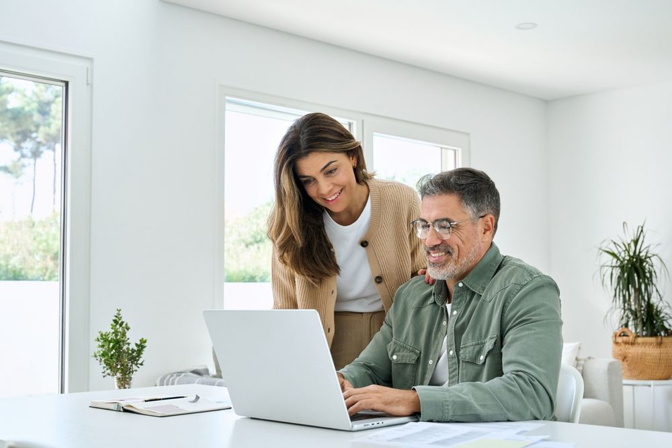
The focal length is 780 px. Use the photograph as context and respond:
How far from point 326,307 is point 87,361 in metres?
2.02

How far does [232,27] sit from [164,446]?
362 cm

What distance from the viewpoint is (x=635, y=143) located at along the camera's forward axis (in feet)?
20.1

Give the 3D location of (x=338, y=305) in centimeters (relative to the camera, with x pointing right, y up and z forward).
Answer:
(1, -25, 238)

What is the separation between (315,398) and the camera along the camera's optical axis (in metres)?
1.42

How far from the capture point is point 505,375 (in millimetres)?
1571

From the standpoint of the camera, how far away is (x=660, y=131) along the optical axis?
6.00 meters

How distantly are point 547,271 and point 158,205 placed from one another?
12.2 feet

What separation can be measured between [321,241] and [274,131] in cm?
258

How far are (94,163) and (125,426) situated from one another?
2668 millimetres

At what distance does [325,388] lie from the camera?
139 cm

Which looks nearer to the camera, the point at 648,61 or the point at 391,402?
the point at 391,402

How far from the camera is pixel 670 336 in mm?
5457

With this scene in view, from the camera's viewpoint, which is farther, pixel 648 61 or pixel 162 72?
pixel 648 61

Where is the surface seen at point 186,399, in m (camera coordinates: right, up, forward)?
(-0.35, -0.42, 1.85)

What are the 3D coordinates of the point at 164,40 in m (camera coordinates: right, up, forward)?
(-0.93, 1.00, 4.25)

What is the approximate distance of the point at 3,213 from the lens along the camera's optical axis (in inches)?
145

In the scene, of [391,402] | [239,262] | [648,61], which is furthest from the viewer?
[648,61]

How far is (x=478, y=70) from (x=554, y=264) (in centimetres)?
190

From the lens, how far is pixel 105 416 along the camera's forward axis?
1.61 m

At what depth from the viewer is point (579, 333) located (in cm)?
642

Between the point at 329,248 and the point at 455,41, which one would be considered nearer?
the point at 329,248

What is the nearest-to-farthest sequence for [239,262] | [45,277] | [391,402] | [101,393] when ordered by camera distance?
[391,402]
[101,393]
[45,277]
[239,262]
